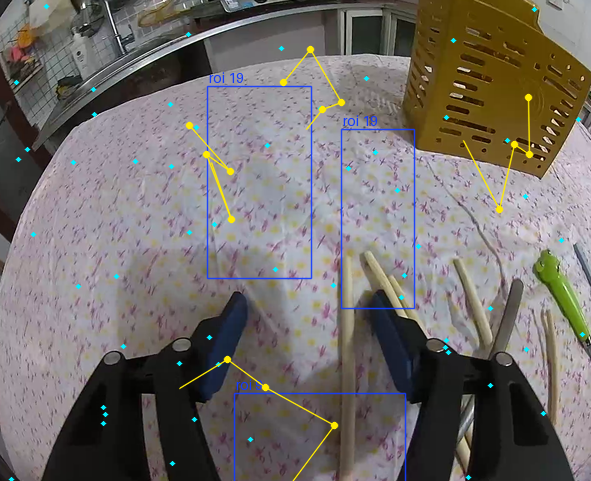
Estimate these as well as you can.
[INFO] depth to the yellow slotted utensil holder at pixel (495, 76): 100 mm
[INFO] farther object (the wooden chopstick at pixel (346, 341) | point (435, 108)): point (435, 108)
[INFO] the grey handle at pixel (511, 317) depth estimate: 94 mm
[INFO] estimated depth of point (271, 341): 110 mm
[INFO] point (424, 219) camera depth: 137 mm
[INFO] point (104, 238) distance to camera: 150 mm
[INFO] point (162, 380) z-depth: 58 mm
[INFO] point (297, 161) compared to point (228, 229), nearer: point (228, 229)
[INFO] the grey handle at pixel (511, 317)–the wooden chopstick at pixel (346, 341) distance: 95 mm
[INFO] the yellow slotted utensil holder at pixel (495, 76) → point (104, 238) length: 302 mm
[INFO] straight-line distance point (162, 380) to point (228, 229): 98 mm
